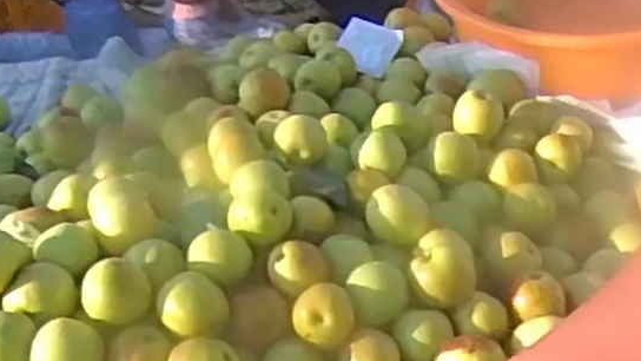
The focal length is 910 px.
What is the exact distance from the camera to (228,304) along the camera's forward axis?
0.50 m

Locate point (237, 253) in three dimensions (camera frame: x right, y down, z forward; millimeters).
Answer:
(-47, 41, 523)

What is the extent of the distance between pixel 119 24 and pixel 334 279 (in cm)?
78.6

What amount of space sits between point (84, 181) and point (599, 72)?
0.39 meters

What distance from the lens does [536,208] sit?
23.44 inches

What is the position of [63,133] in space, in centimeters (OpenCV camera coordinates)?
(-21.1, -3.9, 77.1)

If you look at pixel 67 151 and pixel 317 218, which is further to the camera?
pixel 67 151

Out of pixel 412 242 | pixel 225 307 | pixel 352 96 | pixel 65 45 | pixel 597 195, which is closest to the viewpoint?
pixel 225 307

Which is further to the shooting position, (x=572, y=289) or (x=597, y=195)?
(x=597, y=195)

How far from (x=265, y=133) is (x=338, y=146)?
0.05 m

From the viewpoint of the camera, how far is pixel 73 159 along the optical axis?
77.6 centimetres

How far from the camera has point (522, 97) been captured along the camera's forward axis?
0.71 m

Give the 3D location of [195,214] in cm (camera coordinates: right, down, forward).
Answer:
(-7.8, 2.1, 58.4)

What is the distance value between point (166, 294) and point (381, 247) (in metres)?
0.14

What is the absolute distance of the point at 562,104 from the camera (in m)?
0.67

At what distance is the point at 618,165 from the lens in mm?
638

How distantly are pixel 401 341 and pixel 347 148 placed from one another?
18.4cm

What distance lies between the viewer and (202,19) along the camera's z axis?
1.19m

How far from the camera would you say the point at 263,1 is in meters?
2.01

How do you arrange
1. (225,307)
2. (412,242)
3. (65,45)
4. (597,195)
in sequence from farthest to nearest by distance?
(65,45)
(597,195)
(412,242)
(225,307)

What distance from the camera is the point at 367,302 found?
512mm

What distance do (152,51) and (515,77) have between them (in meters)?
0.65

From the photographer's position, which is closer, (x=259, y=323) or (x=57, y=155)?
(x=259, y=323)
